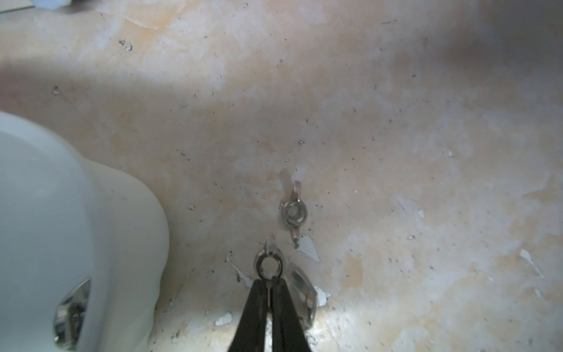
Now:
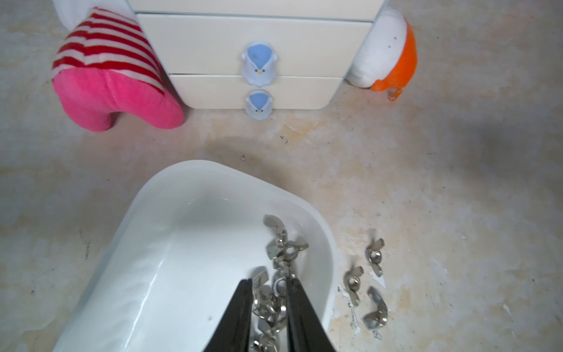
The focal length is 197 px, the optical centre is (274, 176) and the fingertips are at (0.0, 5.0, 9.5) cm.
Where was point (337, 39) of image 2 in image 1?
out of view
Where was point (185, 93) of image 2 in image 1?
out of view
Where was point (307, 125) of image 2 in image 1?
[165, 14]
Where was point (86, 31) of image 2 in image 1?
out of view
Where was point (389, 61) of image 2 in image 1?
out of view
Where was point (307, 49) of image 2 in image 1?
out of view
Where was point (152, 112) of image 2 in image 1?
out of view
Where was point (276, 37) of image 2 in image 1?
out of view
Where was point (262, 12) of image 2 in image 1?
out of view
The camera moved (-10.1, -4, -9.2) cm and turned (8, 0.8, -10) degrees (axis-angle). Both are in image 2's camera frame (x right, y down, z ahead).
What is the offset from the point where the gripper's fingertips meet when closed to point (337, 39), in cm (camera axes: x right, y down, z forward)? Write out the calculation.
Same point in image 1: out of view, so can't triangulate
Depth by eye ≈ 15.8 cm
Right of the camera ≈ 5.1 cm
Down from the camera ≈ -10.3 cm
From the fingertips = (right, down, depth) − fingertips = (5.1, -10.3, 15.8) − (0.0, 5.0, 9.5) = (5.1, -15.3, 6.3) cm
Between the fingers? no
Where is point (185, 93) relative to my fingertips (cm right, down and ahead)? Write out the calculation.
Same point in image 1: out of view, so can't triangulate
Depth by eye ≈ 20.8 cm
Right of the camera ≈ -9.4 cm
Down from the camera ≈ -8.3 cm
From the fingertips = (right, down, depth) − fingertips = (-9.4, -8.3, 20.8) − (0.0, 5.0, 9.5) = (-9.4, -13.3, 11.3) cm
Between the fingers? no
